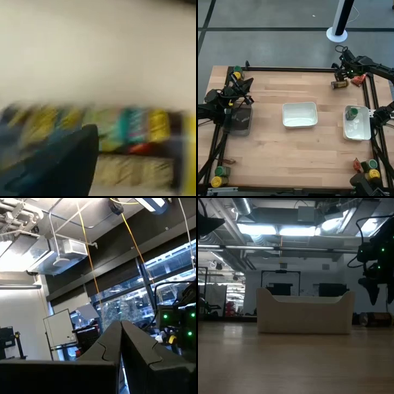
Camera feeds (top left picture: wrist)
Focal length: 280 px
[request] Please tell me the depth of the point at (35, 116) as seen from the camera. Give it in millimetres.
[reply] 183 millimetres
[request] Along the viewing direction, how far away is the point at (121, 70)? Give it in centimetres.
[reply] 18.6 centimetres
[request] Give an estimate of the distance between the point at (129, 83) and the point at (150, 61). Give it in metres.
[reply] 0.020 metres
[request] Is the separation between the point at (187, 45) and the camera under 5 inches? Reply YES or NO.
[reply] NO
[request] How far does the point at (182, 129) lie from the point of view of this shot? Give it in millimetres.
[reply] 156 millimetres
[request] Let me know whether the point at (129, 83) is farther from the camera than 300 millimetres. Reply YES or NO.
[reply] NO
